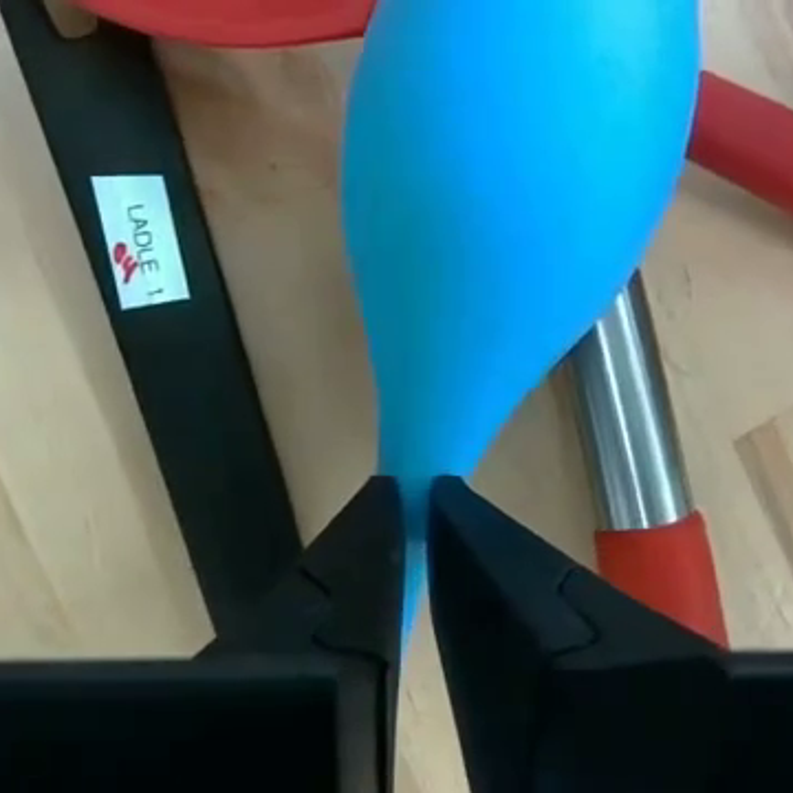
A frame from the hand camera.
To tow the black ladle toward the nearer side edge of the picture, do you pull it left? yes
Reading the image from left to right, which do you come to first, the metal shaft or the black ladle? the black ladle
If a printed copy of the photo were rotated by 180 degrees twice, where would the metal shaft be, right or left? right
